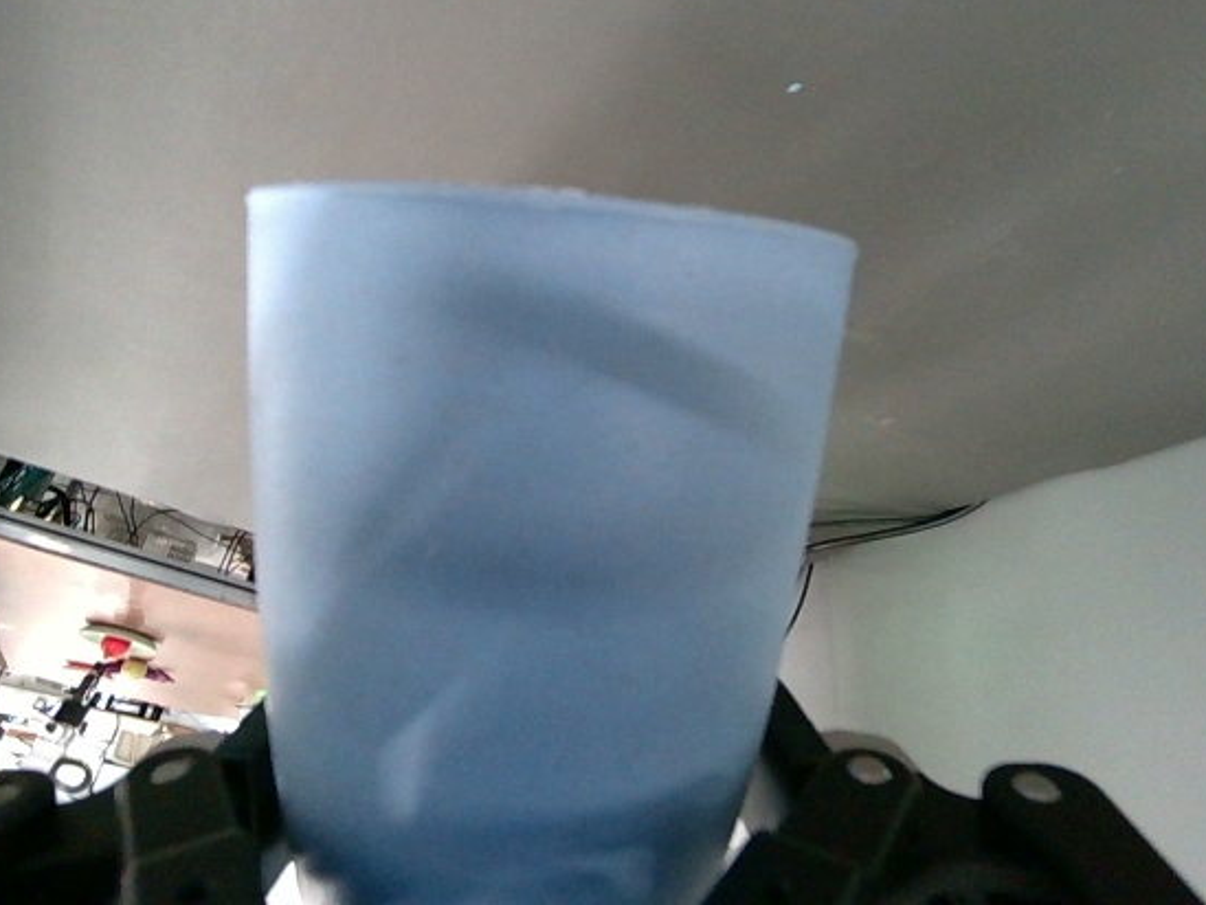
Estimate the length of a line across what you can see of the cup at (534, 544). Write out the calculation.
True size ≈ 6.5 cm
Endpoints: (258, 544), (805, 544)
Size in pixels = 805 − 258 = 547 px
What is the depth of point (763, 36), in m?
0.507
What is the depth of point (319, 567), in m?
0.092
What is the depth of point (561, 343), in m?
0.079
